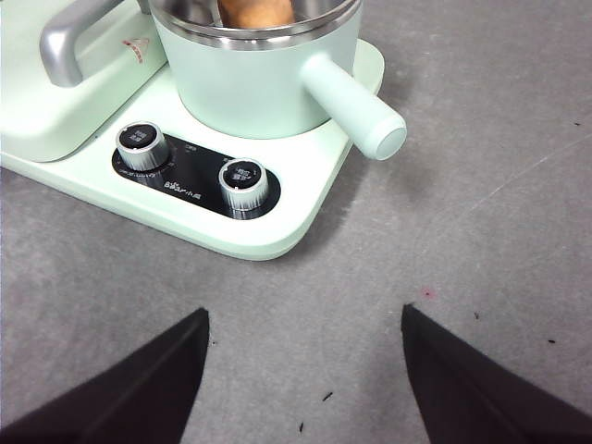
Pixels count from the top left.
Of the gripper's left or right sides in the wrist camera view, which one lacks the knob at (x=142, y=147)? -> right
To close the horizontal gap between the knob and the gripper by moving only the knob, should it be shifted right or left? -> right
